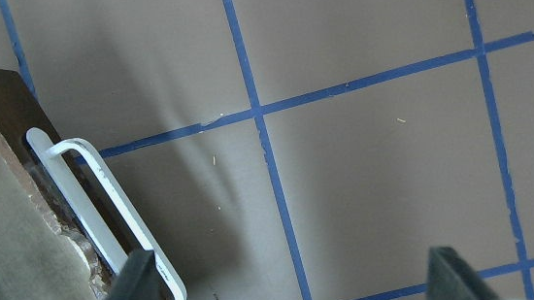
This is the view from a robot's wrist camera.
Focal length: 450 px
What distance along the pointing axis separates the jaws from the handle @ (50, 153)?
Roughly 21.2 centimeters ahead of the tips.
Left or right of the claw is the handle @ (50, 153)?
Left, judging by the image.
